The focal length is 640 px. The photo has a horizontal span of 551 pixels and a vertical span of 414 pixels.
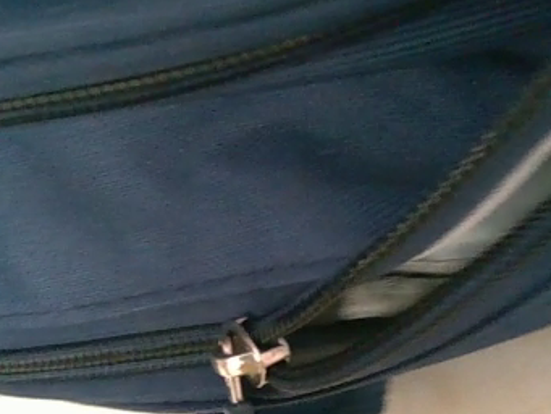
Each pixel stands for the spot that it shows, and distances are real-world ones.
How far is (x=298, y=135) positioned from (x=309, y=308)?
0.081 feet

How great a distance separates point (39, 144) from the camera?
8.8cm

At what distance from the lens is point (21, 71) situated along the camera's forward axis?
0.083 m

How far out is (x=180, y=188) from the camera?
9.0 cm

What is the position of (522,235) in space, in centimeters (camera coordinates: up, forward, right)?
(-0.4, 8.6, 3.3)

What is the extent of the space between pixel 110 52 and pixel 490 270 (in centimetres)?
5.8

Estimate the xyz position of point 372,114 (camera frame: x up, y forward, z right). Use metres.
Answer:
(0.012, 0.087, 0.013)

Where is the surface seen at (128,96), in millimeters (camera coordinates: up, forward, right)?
(14, 85, -19)

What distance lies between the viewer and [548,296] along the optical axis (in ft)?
0.312

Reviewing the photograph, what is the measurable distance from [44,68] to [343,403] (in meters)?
0.076

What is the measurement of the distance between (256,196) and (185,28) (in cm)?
2.4

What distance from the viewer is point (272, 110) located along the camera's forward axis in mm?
87

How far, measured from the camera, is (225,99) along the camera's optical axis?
87 mm

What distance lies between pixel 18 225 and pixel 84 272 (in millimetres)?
12

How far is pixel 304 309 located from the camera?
0.092 metres

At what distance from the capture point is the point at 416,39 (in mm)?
83

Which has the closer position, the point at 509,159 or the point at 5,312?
the point at 509,159

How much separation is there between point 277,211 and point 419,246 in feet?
0.067

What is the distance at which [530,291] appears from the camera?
0.307 feet
